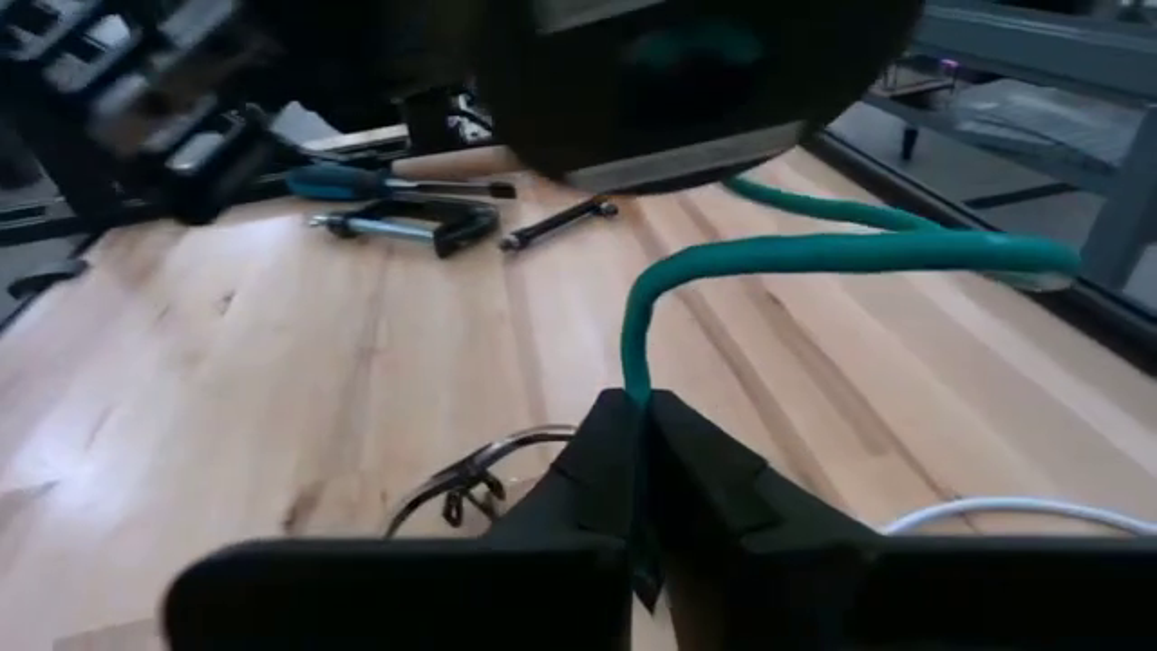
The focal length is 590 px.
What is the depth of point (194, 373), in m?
0.40
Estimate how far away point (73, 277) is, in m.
0.54
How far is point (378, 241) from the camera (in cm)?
52.5
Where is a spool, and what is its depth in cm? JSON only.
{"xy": [648, 93], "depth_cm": 8.5}
